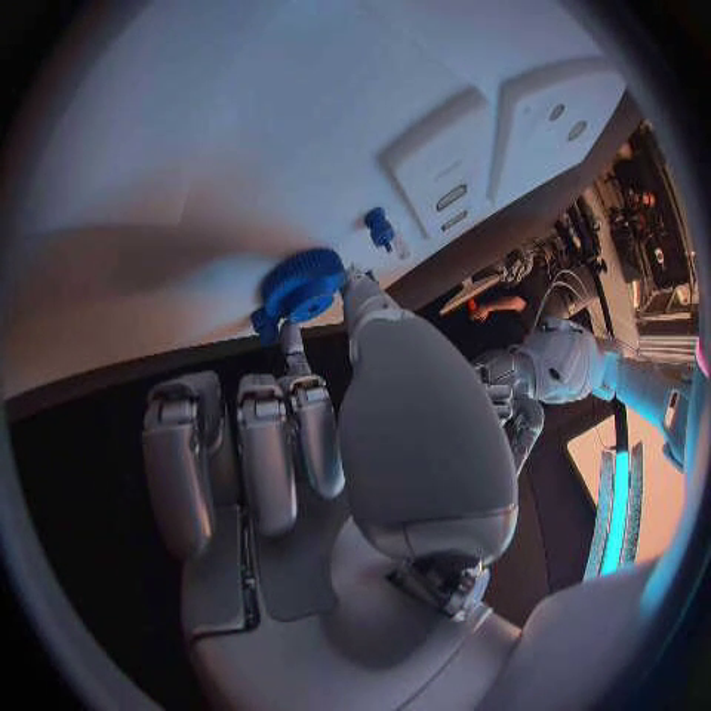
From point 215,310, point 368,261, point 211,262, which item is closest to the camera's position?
point 211,262

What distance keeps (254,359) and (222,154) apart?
0.725 ft

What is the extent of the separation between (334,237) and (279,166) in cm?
5.9

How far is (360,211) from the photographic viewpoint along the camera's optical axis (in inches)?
3.95

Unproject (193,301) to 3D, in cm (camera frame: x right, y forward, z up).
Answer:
(-8.9, 9.1, 2.5)

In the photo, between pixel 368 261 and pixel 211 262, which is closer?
pixel 211 262

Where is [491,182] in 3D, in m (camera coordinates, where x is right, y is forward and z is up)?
(0.104, 0.103, 0.102)

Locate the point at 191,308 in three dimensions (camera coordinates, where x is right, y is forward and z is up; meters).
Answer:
(-0.094, 0.095, 0.022)

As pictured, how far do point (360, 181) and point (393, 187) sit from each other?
0.074ft

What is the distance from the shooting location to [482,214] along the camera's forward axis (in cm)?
15.4

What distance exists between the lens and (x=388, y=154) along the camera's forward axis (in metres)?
0.069

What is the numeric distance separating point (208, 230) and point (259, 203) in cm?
2.3

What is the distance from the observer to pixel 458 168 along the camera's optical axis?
0.264 ft

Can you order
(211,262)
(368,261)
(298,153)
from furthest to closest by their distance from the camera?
1. (368,261)
2. (211,262)
3. (298,153)

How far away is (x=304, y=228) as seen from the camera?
0.094 metres

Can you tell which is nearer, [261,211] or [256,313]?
[261,211]

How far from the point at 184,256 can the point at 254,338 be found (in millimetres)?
154

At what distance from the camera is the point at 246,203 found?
0.062m

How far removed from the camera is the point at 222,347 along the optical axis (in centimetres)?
18.3

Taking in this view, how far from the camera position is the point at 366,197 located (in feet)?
0.302

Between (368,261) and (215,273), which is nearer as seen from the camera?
(215,273)

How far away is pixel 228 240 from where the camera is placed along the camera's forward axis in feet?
0.240
